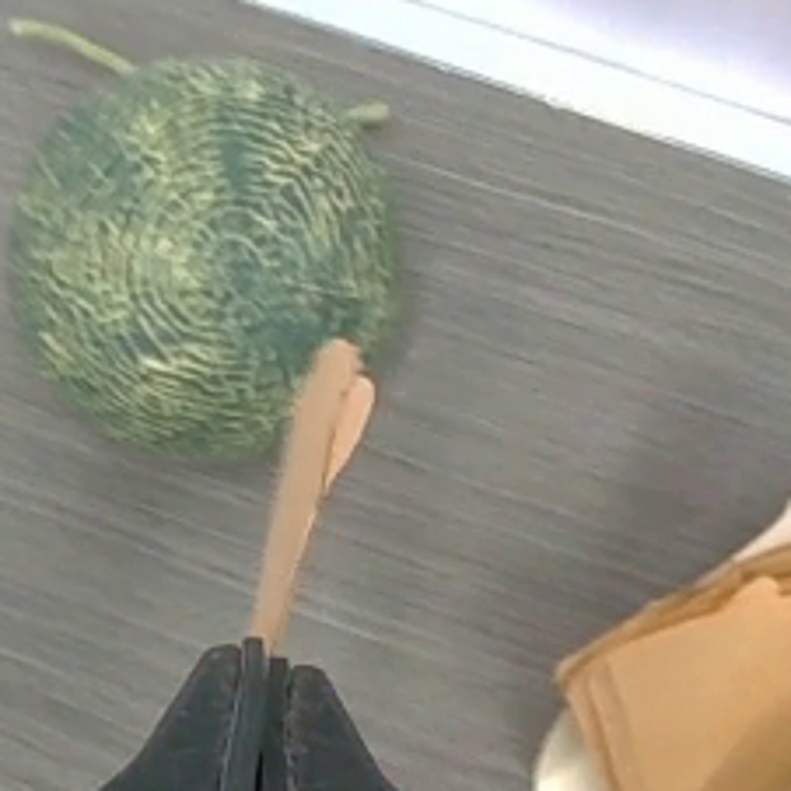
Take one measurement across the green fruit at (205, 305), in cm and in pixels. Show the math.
Physical span ≈ 11.0 cm
Endpoints: (203, 456), (210, 61)
Span in pixels = √((210 − 203)² + (456 − 61)²) = 395 px
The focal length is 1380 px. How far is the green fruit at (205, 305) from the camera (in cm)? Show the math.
Distance from the camera = focal length × physical span / span in pixels = 1380 × 11.0 / 395 = 38.4 cm
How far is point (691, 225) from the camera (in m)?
0.48
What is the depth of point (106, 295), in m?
0.37
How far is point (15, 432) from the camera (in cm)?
47.4
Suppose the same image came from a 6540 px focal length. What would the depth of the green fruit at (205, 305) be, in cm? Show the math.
Distance from the camera = focal length × physical span / span in pixels = 6540 × 11.0 / 395 = 182.1 cm
